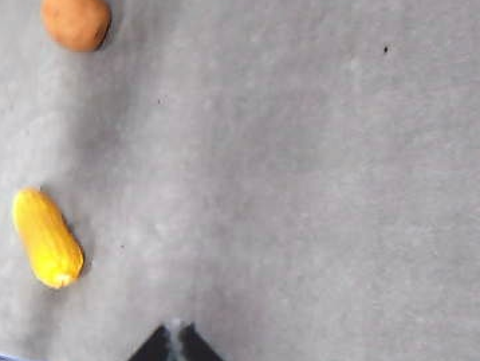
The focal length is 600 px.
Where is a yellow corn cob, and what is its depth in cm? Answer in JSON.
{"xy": [54, 251], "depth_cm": 56.6}
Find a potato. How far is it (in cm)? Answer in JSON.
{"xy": [75, 15], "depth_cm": 58.8}
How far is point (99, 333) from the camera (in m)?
0.552
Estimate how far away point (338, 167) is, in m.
0.412
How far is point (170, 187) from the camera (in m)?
0.520
